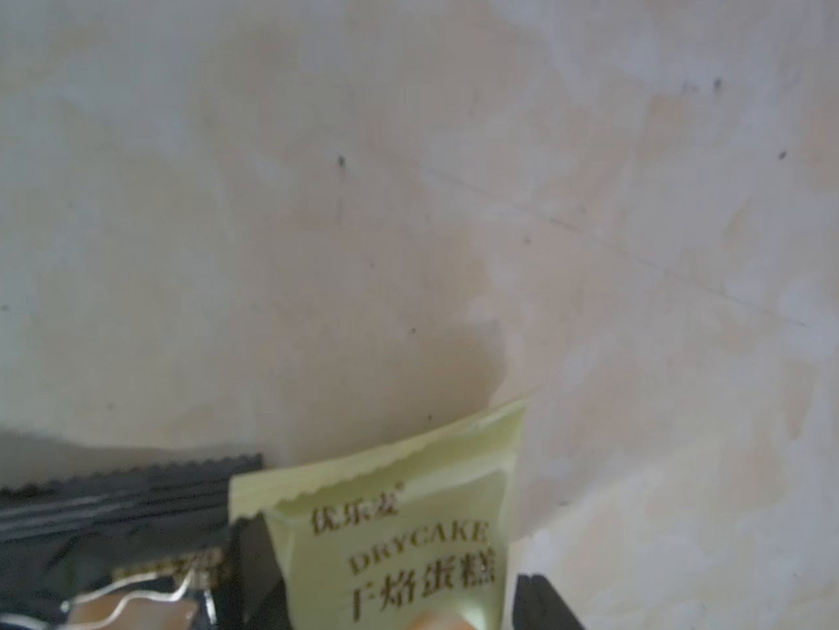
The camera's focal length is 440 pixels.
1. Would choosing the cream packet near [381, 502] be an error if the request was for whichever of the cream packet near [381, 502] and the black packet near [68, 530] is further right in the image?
no
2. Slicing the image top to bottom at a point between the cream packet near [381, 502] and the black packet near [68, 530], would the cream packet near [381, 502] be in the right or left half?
right
